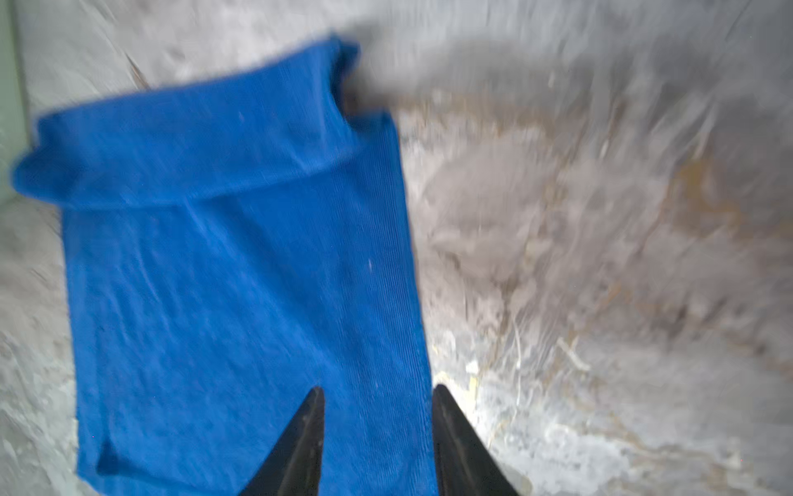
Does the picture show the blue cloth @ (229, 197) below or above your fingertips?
above

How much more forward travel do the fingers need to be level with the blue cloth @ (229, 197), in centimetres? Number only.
11.3

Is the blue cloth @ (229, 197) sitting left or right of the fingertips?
left

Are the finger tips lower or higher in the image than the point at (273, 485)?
higher

